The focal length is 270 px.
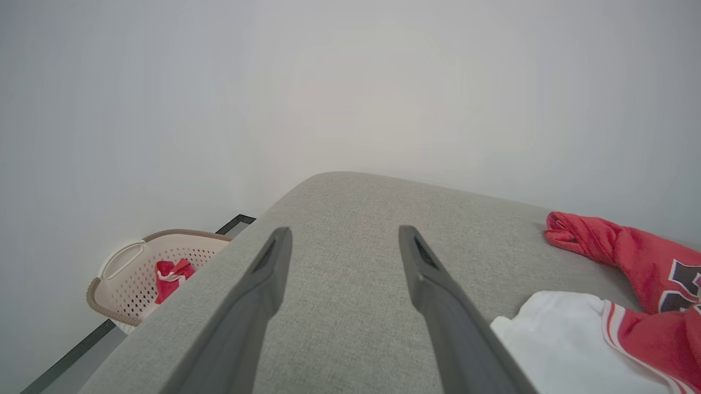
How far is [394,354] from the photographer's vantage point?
203 mm

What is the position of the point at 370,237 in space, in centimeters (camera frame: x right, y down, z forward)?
(2.4, 5.6, 31.1)

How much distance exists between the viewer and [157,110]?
1.811 ft

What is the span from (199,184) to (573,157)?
2.757 ft

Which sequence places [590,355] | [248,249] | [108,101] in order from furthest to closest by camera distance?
[108,101], [248,249], [590,355]

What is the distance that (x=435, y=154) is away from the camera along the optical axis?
0.57 meters

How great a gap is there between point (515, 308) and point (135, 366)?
32.6 centimetres

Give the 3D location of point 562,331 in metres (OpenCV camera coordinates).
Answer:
(0.170, 0.115, 0.206)

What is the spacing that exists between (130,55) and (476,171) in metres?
0.71

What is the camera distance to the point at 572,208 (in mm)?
544

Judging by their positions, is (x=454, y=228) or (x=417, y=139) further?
(x=417, y=139)

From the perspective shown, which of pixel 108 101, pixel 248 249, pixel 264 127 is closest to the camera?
pixel 248 249

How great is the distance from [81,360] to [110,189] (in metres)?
0.35

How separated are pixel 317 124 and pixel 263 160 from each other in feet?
0.68

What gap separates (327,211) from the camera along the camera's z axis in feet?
1.18

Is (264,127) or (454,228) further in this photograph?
(264,127)

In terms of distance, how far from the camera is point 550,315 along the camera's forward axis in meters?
0.22

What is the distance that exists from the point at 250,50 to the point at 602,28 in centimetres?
61.9

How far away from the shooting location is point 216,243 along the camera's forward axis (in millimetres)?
647

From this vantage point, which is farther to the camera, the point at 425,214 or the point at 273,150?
the point at 273,150

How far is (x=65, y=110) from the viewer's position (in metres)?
0.40

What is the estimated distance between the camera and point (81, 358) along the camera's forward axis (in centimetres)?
49.5

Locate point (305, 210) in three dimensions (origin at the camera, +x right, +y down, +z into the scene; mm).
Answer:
(-60, 31, 367)
